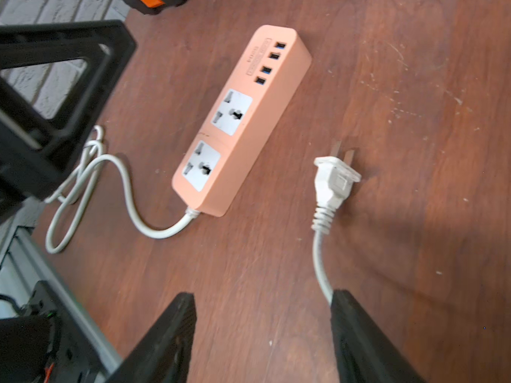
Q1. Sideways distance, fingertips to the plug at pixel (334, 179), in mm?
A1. 42 mm right

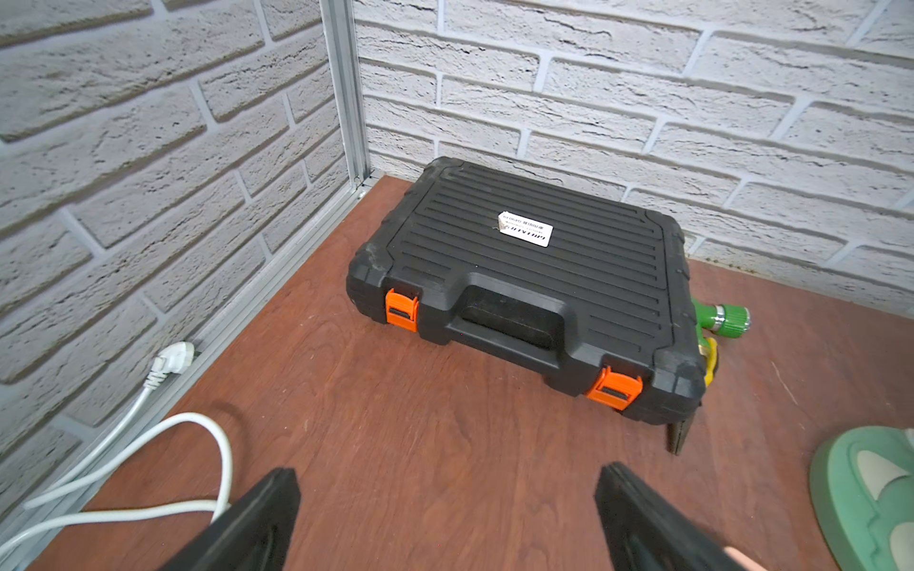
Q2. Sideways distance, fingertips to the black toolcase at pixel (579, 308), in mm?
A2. 129 mm right

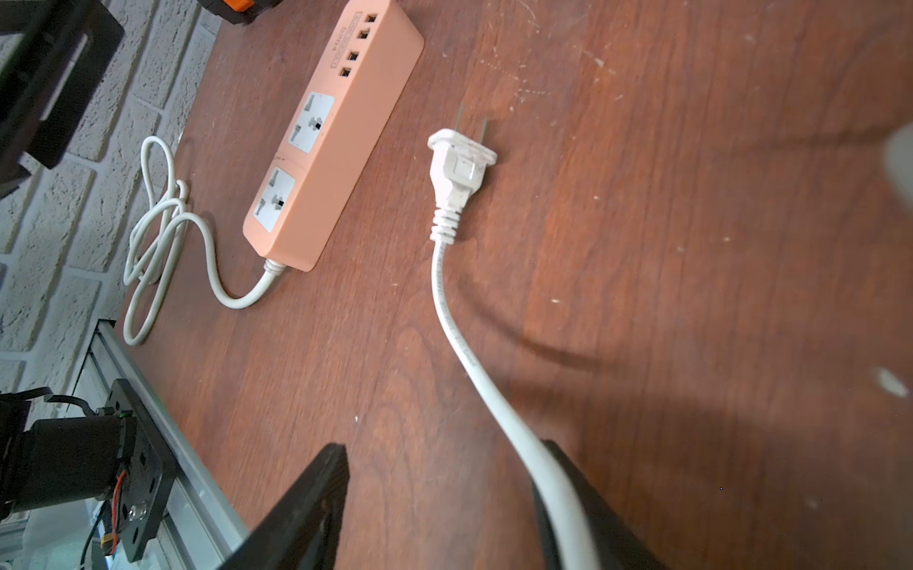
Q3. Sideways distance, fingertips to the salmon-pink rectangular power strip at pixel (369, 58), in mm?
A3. 42 mm left

